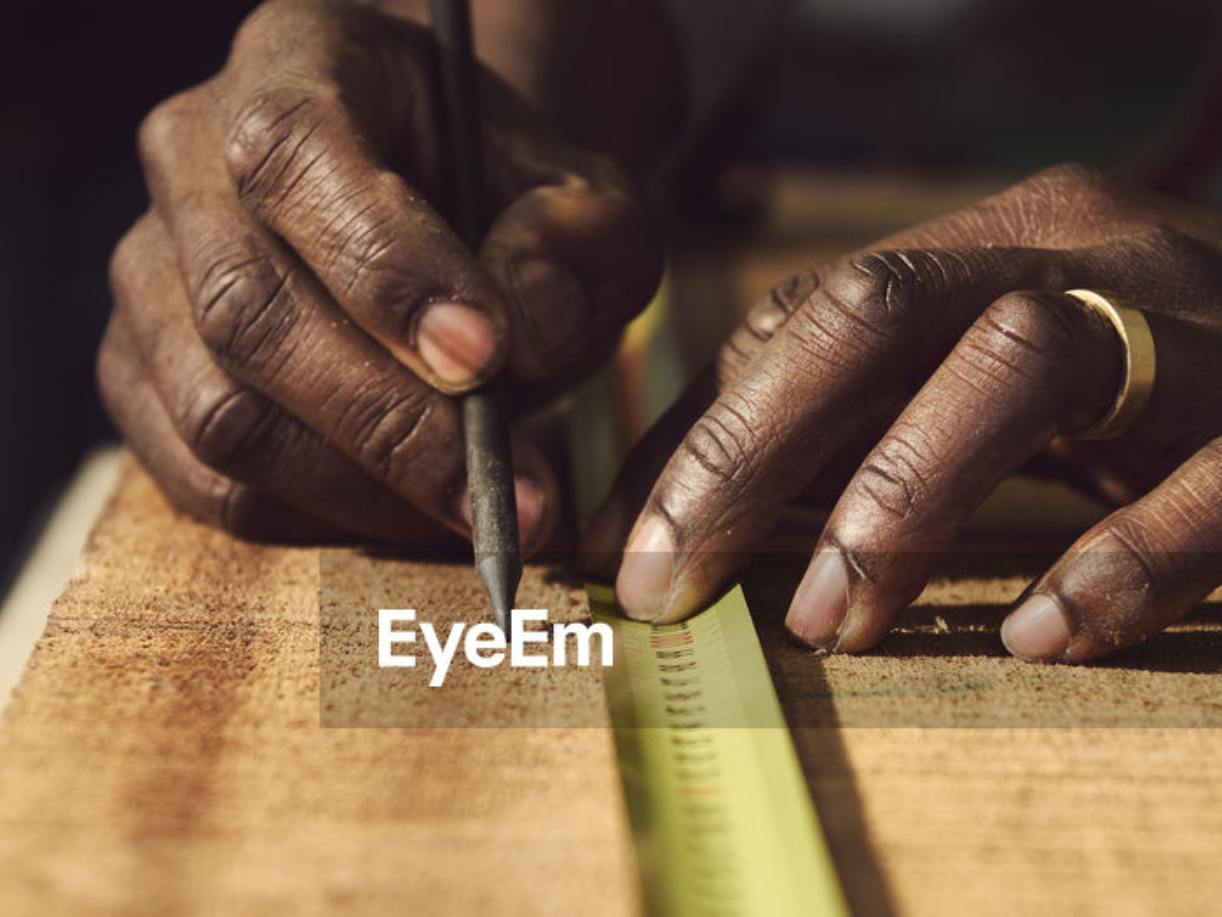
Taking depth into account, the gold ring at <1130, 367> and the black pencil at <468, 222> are 12 centimetres apart.
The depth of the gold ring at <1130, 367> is 45 centimetres.
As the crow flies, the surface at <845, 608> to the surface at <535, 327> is 8 centimetres.
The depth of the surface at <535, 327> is 47 centimetres.
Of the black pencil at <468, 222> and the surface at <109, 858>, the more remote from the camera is the black pencil at <468, 222>.
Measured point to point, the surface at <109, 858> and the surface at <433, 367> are 12 centimetres apart.
